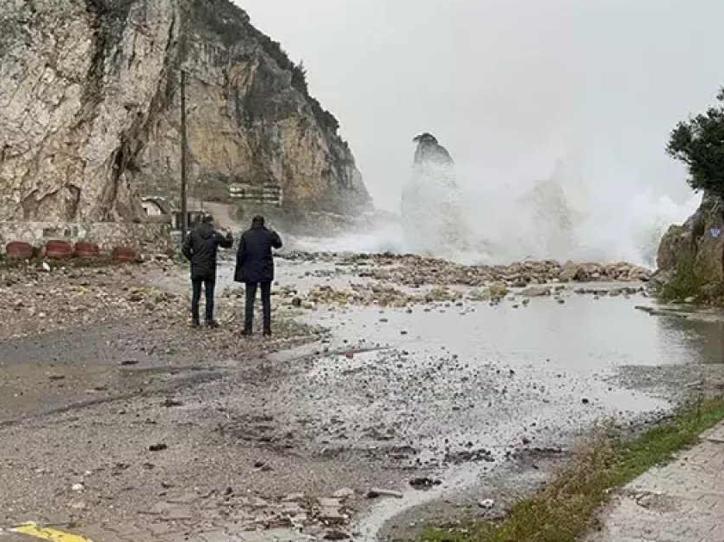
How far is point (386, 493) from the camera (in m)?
6.695
